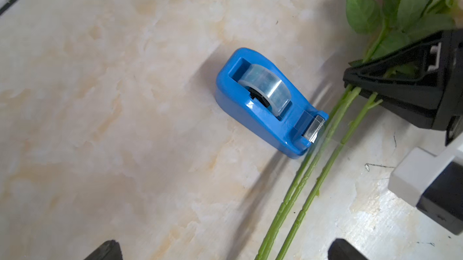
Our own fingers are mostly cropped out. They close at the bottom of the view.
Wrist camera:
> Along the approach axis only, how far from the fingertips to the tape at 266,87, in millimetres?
128 millimetres
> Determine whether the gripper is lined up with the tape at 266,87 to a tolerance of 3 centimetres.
no
